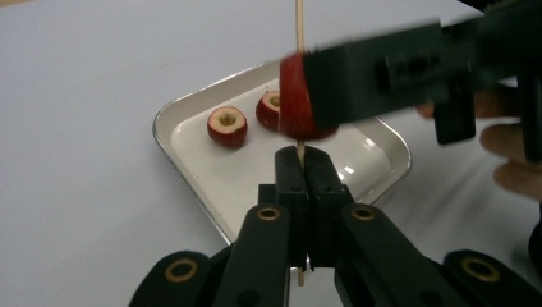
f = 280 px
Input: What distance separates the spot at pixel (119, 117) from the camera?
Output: 22.2 cm
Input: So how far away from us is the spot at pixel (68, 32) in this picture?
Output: 28.1 cm
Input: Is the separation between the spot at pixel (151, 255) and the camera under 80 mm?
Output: no
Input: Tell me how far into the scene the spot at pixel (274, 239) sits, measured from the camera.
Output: 6.2 cm
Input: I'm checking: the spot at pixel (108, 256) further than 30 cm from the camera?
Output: no
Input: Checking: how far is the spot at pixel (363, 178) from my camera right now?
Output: 20.6 cm
